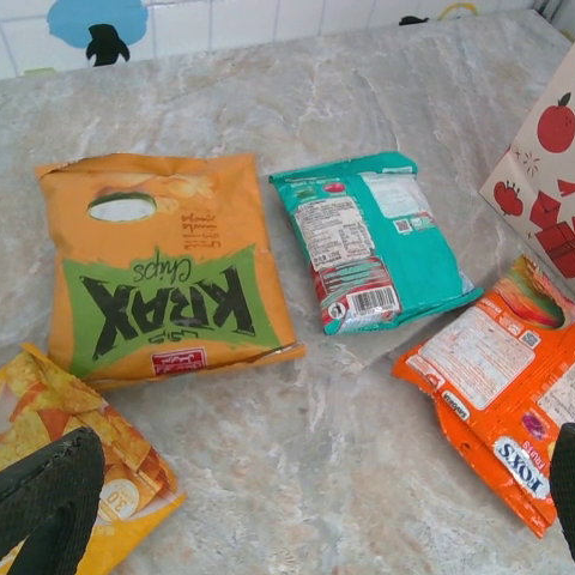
Q: Someone wants to drag the Krax packet at (161, 282) to the teal packet at (370, 246). Do they drag it right or left in the picture?
[A] right
[B] left
A: [A] right
Q: Starting at the Krax packet at (161, 282) in the picture, would you move down or up to reach the orange packet at (526, 371)?
[A] up
[B] down
A: [B] down
Q: Horizontally in the image, is the orange packet at (526, 371) on the left or the right of the Krax packet at (161, 282)?
[A] right
[B] left
A: [A] right
